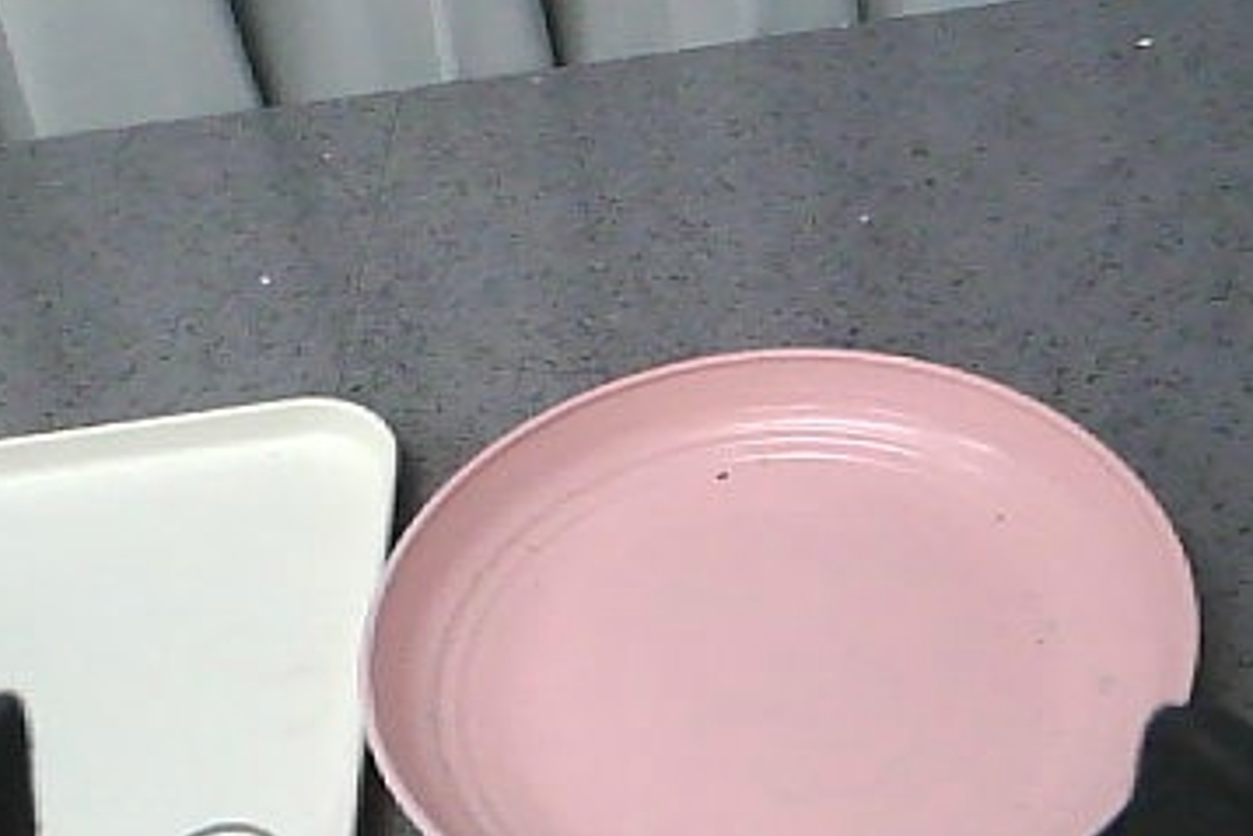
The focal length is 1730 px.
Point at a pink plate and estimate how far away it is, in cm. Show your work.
Pixel: (778, 655)
Endpoints: (369, 657), (1195, 657)
Span in the image = 1195 − 369 = 826 px
Physical span ≈ 19.4 cm
Distance = focal length × physical span ÷ span in the image = 1730 × 19.4 ÷ 826 = 40.6 cm
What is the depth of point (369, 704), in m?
0.411
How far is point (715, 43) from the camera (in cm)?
73.5
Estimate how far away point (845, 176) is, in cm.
62.9
